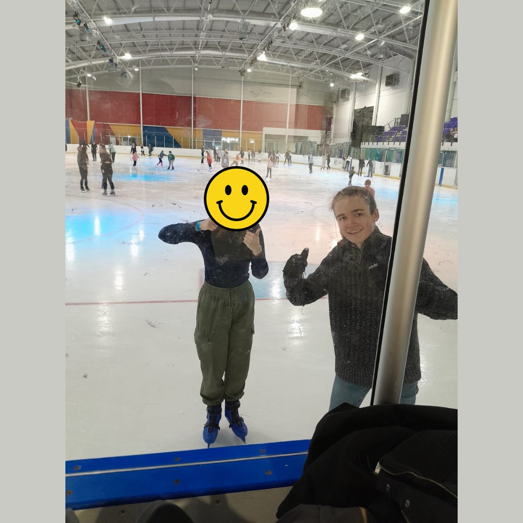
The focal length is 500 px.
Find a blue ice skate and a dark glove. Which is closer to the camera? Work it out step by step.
Blue ice skate: pixel (236, 419), depth ≈ 279.8 cm
Dark glove: pixel (296, 265), depth ≈ 241.3 cm
Comparison: 241.3 < 279.8
Answer: dark glove
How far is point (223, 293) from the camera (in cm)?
247.2
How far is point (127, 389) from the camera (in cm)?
304.4
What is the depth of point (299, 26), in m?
2.179
